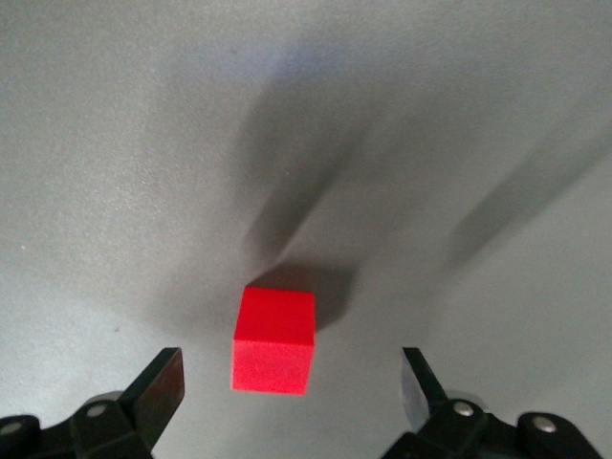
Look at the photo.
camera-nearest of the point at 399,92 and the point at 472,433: The point at 472,433
